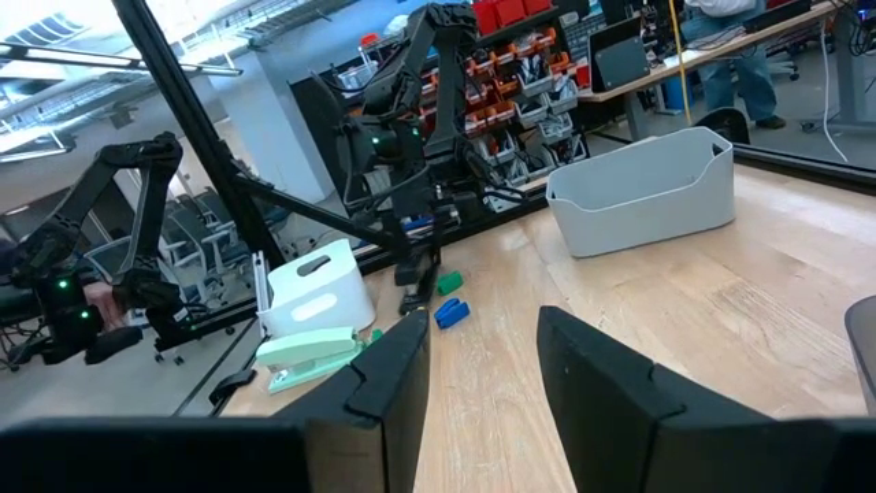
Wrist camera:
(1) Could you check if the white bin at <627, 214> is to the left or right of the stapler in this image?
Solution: Right.
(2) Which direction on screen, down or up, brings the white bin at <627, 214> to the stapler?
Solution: Down.
